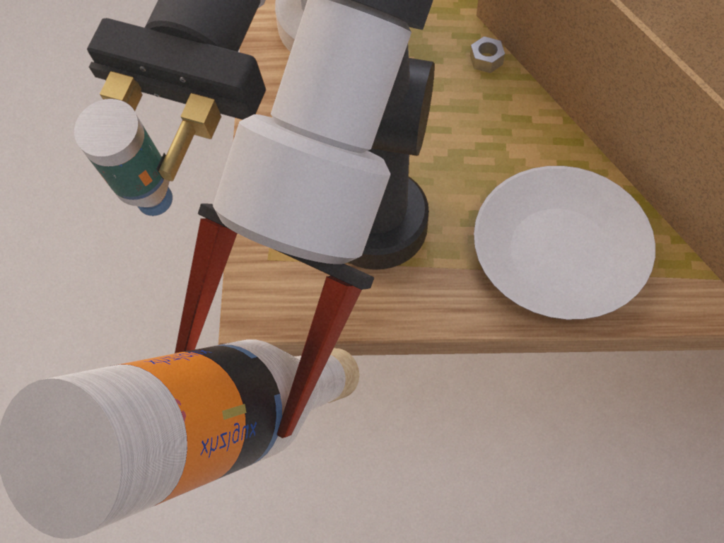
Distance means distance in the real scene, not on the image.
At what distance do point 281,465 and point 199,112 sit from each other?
1.090 m

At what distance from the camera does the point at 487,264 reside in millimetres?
862

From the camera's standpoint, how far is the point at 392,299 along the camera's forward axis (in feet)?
2.859

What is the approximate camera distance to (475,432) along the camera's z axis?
67.71 inches

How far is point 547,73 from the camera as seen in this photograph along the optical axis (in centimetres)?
97.1

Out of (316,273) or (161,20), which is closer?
(161,20)

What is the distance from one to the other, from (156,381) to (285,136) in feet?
0.376

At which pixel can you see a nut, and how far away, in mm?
[488,48], 1011 mm

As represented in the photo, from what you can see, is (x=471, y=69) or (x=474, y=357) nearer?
(x=471, y=69)

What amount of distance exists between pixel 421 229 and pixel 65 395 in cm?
55.4

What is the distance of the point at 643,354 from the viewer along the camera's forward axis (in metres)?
1.790

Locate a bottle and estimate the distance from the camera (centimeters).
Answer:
(124,155), 65.8 centimeters

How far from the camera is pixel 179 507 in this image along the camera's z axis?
1.661 meters

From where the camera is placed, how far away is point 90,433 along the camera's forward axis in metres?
0.343

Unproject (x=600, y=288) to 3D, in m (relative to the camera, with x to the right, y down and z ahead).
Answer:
(0.219, 0.015, 0.865)

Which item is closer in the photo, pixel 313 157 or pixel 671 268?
pixel 313 157

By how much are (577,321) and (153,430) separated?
1.872ft

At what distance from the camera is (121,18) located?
224.5 centimetres

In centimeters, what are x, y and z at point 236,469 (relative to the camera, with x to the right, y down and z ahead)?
(-5.7, 9.0, 42.9)
